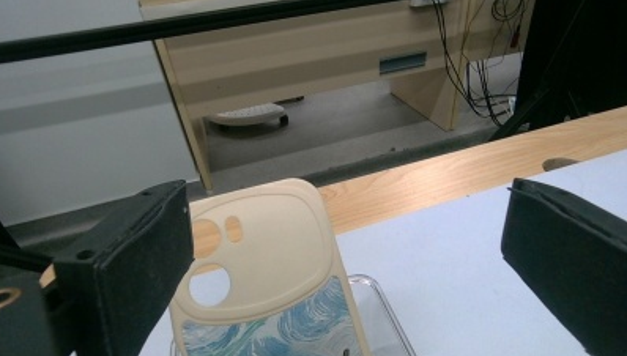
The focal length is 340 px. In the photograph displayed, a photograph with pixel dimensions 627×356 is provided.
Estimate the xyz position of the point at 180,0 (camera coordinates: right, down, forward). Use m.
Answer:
(-0.408, -0.543, 1.028)

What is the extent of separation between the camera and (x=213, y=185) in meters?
1.537

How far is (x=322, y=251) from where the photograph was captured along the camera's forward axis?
166 mm

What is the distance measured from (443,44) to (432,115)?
44.7cm

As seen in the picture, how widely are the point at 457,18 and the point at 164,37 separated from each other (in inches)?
44.62

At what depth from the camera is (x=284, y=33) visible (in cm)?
120.2

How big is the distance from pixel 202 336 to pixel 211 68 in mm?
1188

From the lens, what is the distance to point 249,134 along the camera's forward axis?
187.7cm

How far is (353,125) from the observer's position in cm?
183.4

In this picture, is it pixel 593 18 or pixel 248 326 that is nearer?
pixel 248 326

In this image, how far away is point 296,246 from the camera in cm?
16.5

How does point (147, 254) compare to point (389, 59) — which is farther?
point (389, 59)

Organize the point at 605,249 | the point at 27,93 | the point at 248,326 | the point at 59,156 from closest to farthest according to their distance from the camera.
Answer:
the point at 605,249 < the point at 248,326 < the point at 27,93 < the point at 59,156

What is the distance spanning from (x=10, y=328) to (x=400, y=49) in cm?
148.3

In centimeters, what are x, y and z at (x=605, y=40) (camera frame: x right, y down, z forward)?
(95.5, -45.1, 111.5)

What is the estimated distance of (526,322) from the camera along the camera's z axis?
22.3 centimetres

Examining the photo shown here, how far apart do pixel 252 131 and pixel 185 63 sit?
0.753m

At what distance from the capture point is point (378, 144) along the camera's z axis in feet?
5.471

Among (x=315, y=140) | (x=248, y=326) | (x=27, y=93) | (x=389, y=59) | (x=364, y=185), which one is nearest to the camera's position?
(x=248, y=326)

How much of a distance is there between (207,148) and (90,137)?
0.662 meters

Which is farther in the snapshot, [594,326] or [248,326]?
[248,326]

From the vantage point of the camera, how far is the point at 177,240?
0.084m

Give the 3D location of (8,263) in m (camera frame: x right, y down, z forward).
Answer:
(-0.870, 0.245, 0.961)
